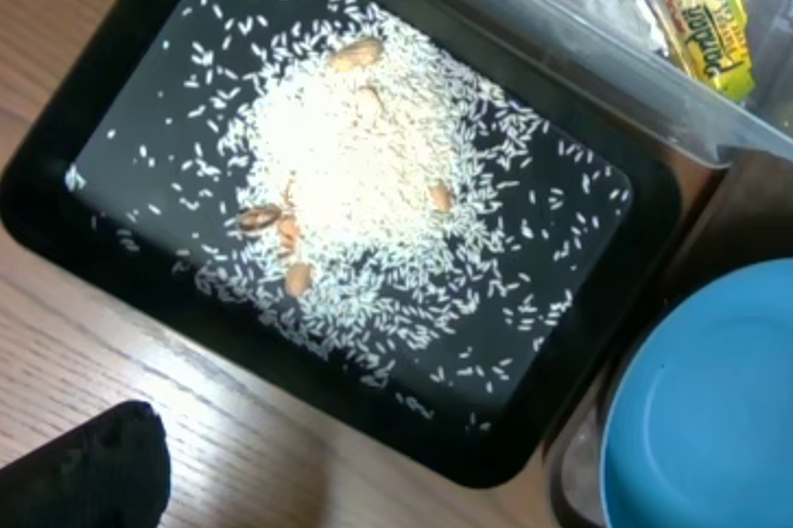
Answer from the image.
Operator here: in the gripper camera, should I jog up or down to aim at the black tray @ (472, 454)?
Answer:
Down.
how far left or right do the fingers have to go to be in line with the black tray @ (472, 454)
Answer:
Left: 0.7cm.
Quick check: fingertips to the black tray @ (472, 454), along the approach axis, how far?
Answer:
20.5cm.
